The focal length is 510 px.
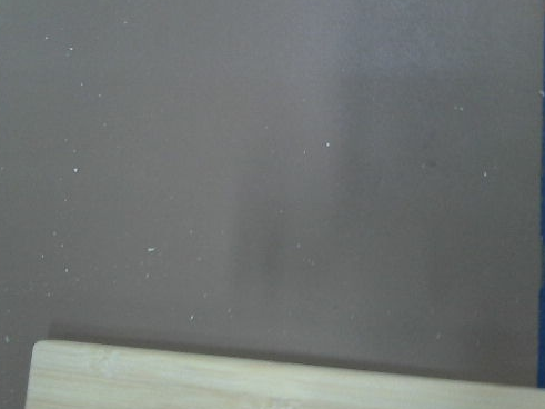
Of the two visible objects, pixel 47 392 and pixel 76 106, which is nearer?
pixel 47 392

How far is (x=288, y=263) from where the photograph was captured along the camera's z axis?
30.9 cm

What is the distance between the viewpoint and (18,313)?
1.129ft

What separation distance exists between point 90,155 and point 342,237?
7.12 inches

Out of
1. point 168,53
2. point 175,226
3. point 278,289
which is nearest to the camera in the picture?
point 278,289

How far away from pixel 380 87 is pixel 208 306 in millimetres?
170

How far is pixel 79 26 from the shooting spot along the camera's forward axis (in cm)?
37.1

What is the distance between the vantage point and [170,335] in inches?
12.51

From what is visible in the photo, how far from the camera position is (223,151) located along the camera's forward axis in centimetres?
33.0

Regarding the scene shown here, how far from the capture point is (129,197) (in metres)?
0.340

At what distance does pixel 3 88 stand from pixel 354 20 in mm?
257

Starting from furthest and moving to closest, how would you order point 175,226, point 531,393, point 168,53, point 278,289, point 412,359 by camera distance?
point 168,53 → point 175,226 → point 278,289 → point 412,359 → point 531,393

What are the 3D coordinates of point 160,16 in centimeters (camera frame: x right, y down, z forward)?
(-7.8, -13.1, 35.7)

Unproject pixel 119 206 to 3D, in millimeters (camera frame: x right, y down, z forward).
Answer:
(-102, 1, 341)

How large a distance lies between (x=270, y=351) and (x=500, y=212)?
0.501 ft

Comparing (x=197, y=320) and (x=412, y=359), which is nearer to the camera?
(x=412, y=359)

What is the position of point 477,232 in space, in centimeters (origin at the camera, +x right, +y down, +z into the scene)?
(11.5, 1.6, 28.7)

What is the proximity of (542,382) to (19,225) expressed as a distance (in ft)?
1.109

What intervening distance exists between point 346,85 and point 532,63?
106 mm

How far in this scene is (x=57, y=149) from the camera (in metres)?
0.358

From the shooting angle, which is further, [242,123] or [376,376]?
[242,123]

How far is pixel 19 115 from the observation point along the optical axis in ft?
1.215

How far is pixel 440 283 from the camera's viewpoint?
28.7 cm
